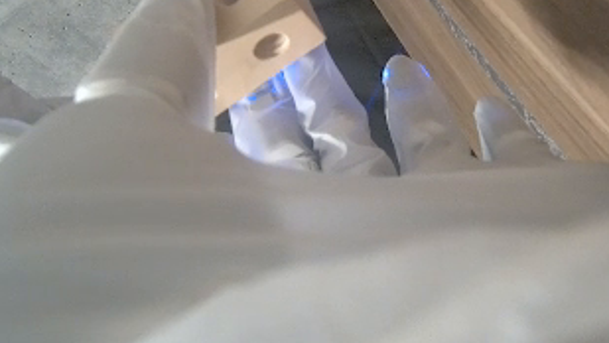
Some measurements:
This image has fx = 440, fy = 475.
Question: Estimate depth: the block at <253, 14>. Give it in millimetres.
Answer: Approx. 133 millimetres

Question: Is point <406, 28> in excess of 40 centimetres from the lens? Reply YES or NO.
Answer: YES

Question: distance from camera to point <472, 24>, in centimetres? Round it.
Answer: Approx. 30 centimetres

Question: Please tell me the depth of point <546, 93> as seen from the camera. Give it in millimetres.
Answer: Approx. 235 millimetres

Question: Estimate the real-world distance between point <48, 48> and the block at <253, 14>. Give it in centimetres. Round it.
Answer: Approx. 89 centimetres

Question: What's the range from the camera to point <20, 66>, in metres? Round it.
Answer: Approx. 0.89 metres

